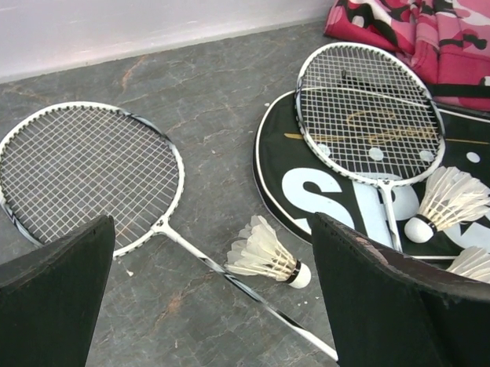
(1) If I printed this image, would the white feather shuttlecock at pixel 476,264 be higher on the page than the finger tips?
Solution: No.
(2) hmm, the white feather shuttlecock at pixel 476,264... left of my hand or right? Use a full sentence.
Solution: For alignment with the white feather shuttlecock at pixel 476,264, the direction of travel is right.
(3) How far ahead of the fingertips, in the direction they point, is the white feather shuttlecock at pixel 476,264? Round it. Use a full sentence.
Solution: The along-axis distance from the fingertips to the white feather shuttlecock at pixel 476,264 works out to 6 centimeters.
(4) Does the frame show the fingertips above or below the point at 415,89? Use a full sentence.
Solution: In the frame, the fingertips are below the point at 415,89.
